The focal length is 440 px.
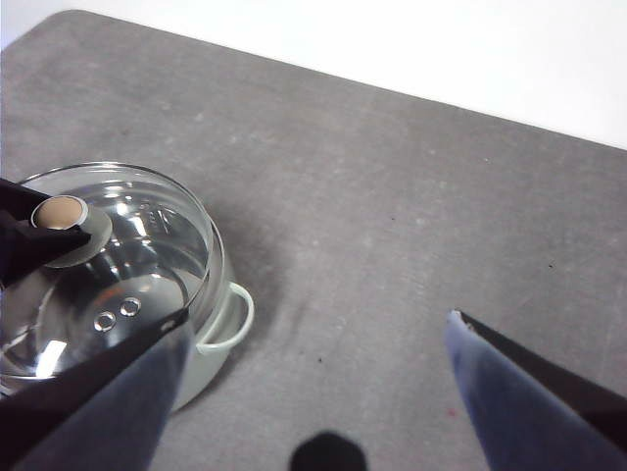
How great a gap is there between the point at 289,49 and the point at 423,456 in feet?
2.321

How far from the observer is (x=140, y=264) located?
53.8cm

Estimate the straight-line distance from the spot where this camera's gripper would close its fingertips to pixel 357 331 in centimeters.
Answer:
42.4

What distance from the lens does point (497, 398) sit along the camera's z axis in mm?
102

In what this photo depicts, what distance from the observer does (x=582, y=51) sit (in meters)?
0.652

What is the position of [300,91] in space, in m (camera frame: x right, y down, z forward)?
(-0.038, -0.258, 0.802)

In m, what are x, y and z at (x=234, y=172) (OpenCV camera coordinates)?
(-0.135, -0.096, 0.685)

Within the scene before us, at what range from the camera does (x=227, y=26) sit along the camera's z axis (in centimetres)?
84.0

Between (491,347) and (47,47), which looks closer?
(491,347)

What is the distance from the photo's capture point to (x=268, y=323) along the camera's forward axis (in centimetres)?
54.7

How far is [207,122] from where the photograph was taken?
744mm

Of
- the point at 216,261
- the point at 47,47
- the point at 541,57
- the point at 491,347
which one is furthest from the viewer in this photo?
the point at 47,47

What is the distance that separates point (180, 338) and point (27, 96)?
2.754 ft

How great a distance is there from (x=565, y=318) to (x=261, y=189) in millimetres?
450

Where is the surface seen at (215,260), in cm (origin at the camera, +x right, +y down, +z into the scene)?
(-10.8, 2.7, 44.8)

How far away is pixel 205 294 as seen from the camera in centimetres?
42.6

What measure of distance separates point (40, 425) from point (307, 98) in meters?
0.774

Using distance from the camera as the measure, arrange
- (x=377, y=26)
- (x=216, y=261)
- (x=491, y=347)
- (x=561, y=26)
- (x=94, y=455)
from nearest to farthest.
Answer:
(x=94, y=455) → (x=491, y=347) → (x=216, y=261) → (x=561, y=26) → (x=377, y=26)

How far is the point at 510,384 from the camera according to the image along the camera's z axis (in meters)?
0.096

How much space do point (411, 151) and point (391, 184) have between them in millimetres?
83

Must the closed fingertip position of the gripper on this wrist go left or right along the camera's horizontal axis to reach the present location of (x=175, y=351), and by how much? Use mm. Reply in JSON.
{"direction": "left", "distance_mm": 37}

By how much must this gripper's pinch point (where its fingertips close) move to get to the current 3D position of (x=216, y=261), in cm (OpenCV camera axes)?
(-10.7, 0.2, 31.3)

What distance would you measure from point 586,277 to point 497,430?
59.2 centimetres

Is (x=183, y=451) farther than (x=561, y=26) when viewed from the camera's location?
No

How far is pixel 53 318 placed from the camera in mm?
485

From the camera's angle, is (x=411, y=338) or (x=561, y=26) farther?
(x=561, y=26)

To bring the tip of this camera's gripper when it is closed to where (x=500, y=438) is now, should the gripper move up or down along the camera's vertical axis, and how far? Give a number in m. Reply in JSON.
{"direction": "down", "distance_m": 0.021}
